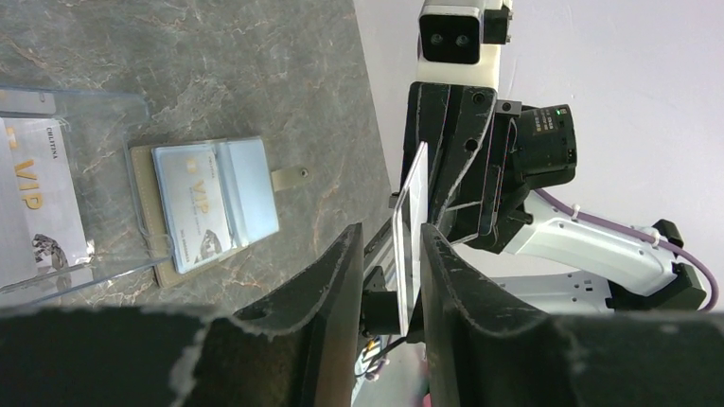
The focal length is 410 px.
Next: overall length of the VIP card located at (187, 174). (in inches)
I make the VIP card located at (187, 174) about 3.7 inches.

